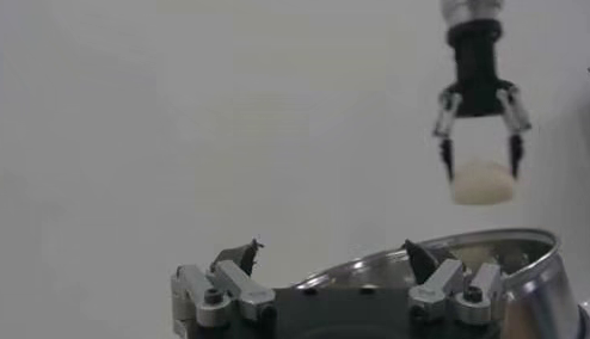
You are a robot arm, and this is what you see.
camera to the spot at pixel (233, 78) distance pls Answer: The depth is 72.5 cm.
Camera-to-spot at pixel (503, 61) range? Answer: It's 93.8 cm away.
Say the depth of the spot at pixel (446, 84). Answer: I'd say 85.8 cm.
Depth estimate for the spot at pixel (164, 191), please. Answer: About 67.0 cm from the camera.
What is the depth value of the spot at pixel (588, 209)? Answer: Roughly 92.7 cm.
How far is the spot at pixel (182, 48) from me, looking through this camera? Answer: About 70.5 cm from the camera.
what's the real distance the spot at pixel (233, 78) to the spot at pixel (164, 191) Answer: Straight line: 23.7 cm.
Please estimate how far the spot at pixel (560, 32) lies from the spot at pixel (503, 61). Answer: Close to 22.8 cm.
